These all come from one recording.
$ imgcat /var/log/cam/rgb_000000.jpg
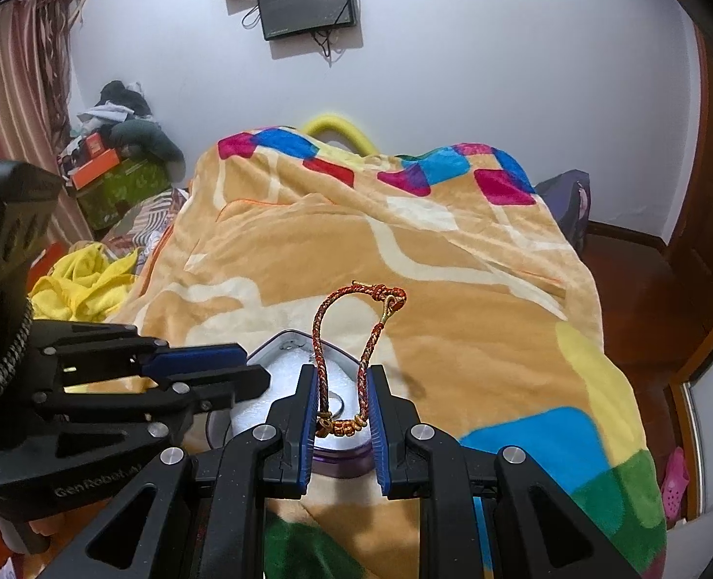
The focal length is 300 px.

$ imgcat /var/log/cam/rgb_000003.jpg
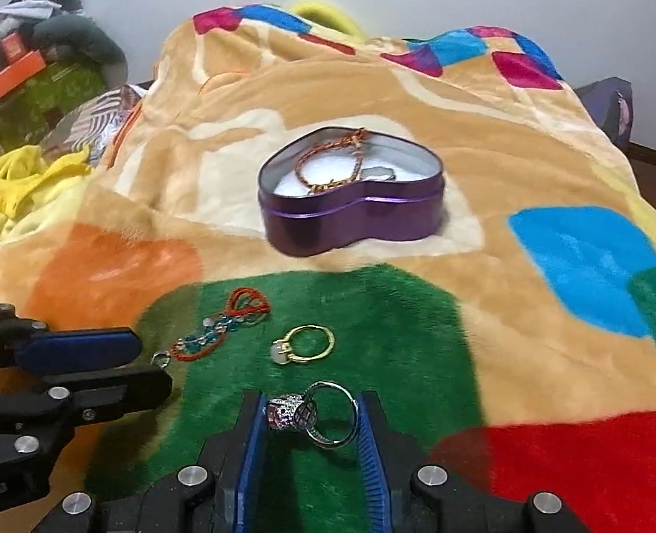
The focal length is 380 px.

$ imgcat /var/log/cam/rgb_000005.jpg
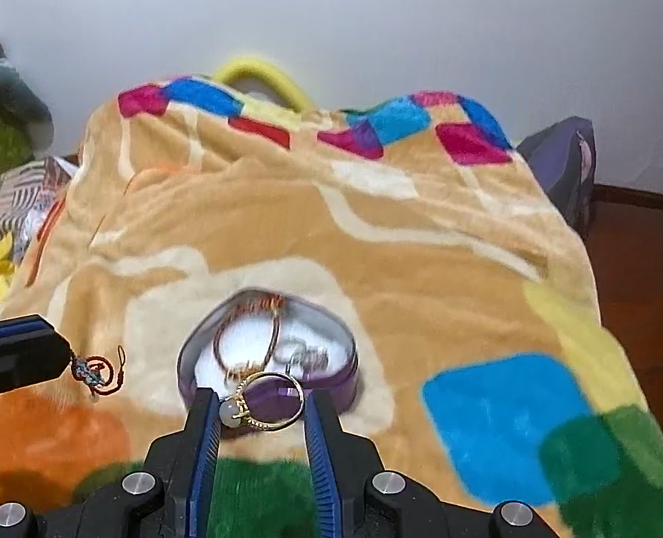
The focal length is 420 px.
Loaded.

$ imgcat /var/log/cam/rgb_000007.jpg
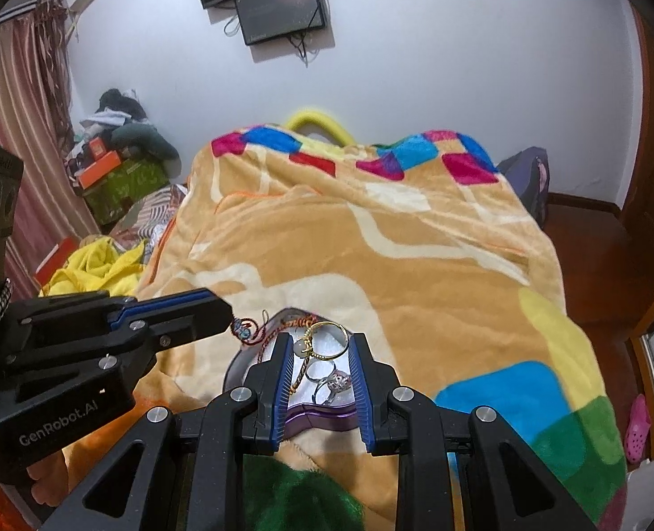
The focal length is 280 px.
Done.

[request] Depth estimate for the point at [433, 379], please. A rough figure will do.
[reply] 172mm
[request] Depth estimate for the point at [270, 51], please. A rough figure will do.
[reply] 1037mm
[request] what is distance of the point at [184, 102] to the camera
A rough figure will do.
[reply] 1257mm
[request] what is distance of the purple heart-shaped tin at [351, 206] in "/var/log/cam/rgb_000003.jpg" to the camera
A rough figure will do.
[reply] 187mm
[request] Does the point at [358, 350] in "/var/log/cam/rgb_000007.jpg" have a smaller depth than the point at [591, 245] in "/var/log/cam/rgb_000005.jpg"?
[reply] Yes
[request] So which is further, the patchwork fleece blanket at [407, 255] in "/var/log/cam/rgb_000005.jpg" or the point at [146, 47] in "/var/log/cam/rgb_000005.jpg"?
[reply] The point at [146, 47] in "/var/log/cam/rgb_000005.jpg"
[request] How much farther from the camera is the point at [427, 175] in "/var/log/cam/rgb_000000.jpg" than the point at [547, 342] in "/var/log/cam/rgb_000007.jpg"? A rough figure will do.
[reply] 447mm
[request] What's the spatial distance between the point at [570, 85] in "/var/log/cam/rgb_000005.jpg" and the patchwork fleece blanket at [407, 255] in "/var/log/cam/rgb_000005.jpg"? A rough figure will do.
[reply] 1448mm
